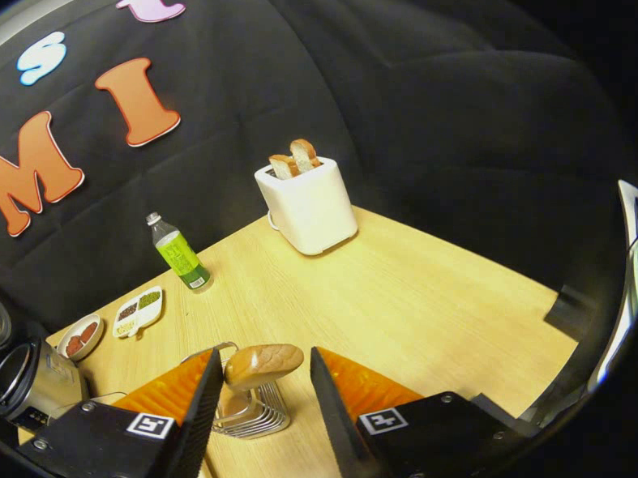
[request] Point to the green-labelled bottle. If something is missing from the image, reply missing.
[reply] (178, 253)
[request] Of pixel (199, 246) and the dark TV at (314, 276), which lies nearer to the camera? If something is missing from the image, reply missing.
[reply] missing
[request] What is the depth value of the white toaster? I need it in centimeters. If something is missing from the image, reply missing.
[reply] 42.1 centimetres
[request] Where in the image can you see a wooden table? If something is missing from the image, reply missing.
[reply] (429, 305)
